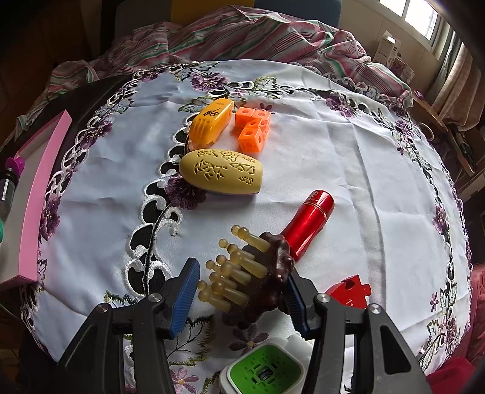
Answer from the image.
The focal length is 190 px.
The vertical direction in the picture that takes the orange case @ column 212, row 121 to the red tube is down.
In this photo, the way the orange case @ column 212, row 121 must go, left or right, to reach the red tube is right.
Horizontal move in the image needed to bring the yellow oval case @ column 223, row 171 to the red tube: right.
